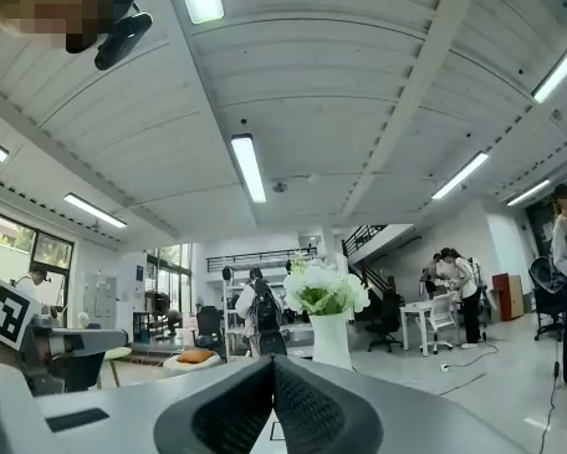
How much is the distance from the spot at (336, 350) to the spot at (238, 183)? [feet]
approximately 8.4 ft

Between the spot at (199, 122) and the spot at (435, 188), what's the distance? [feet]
approximately 13.5 ft

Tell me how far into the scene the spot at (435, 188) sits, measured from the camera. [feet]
approximately 10.6 ft

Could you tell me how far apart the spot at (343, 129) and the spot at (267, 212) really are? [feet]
approximately 7.2 ft

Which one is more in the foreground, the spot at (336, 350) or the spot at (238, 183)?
the spot at (336, 350)

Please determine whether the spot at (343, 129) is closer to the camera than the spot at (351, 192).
yes

